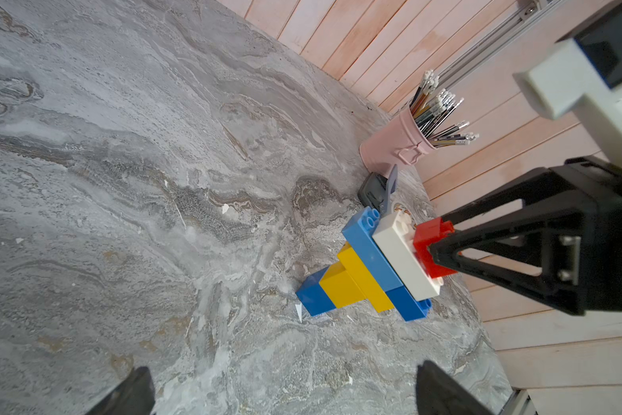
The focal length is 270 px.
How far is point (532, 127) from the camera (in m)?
0.594
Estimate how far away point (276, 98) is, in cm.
43.0
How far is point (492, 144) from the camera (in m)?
0.645
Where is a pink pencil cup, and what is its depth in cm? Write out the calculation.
Location: (399, 143)
Opposite edges: (381, 129), (407, 166)
Size in the image = √((407 − 381)² + (166 − 129)²) = 45 px
Physical size ≈ 8.1 cm
Depth = focal length × physical size ÷ size in the image = 270 × 8.1 ÷ 45 = 48.6 cm
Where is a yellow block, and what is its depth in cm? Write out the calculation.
Location: (351, 261)
Opposite edges: (341, 248), (386, 310)
Size in the image = √((386 − 341)² + (310 − 248)²) = 77 px
Physical size ≈ 6.3 cm
Depth = focal length × physical size ÷ size in the image = 270 × 6.3 ÷ 77 = 22.1 cm
